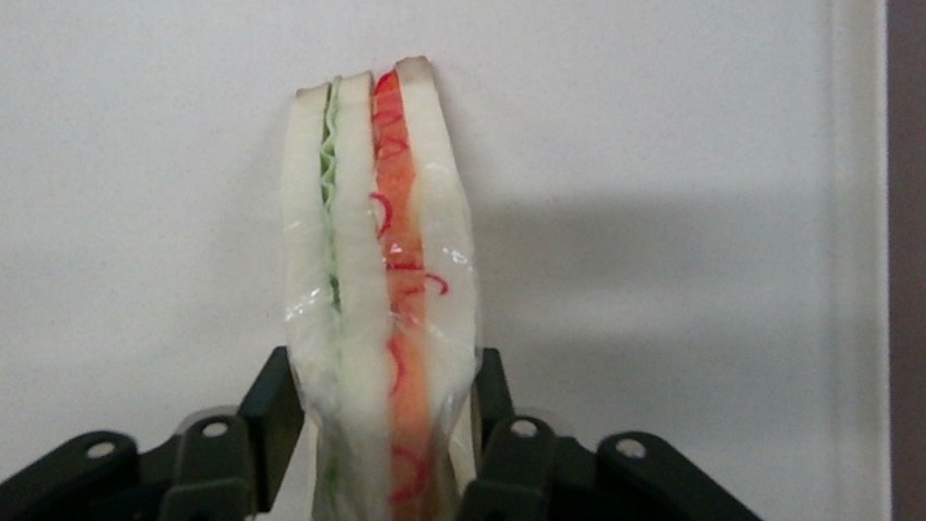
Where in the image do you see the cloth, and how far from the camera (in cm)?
Cloth not visible

Tell me the horizontal and vertical moves to align the end effector with the sandwich located at (376, 270). Report lengths in cm.
0 left, 3 up

Horizontal alignment with the tray located at (678, 113) requires moving which way, left or right?
right

